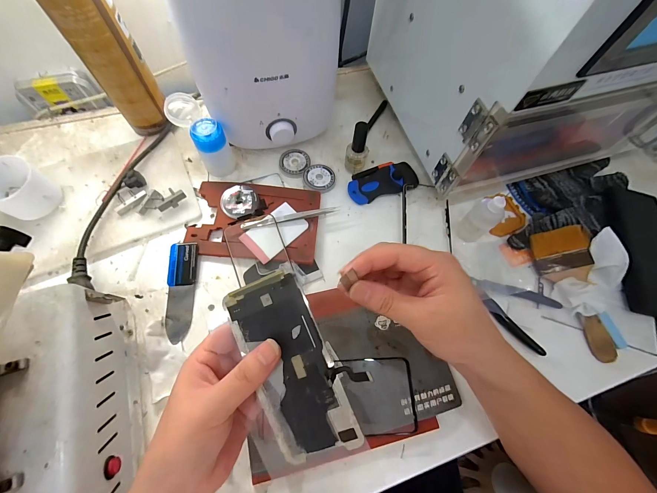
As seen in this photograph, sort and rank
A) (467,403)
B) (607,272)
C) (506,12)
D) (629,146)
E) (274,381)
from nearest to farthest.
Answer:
1. (274,381)
2. (506,12)
3. (467,403)
4. (607,272)
5. (629,146)

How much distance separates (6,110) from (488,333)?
714mm

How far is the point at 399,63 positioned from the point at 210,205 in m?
0.331

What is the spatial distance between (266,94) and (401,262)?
0.856ft

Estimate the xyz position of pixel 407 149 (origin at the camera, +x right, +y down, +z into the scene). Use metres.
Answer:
(0.124, -0.152, 0.440)

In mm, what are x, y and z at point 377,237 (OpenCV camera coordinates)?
(67, -12, 383)

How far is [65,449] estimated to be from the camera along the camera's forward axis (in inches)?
8.38

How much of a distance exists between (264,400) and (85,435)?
156 mm

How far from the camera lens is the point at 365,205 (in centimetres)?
40.3

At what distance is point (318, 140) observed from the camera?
448 mm

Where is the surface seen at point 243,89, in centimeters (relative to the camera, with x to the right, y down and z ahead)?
(-9.7, -17.9, 32.0)

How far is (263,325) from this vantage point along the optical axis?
211 millimetres

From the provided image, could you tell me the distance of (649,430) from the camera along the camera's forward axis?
0.419 metres

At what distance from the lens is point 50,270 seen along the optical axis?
1.121 feet

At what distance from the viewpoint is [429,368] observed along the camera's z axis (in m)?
0.312

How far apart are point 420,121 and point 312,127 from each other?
15.1 centimetres

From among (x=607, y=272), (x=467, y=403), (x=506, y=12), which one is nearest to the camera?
(x=506, y=12)

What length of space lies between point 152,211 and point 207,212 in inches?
2.69

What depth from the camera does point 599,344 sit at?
331 mm

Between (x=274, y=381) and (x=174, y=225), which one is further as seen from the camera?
(x=174, y=225)

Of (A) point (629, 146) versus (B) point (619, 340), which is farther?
(A) point (629, 146)

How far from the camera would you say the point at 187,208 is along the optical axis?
0.384 metres

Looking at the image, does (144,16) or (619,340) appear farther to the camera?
(144,16)
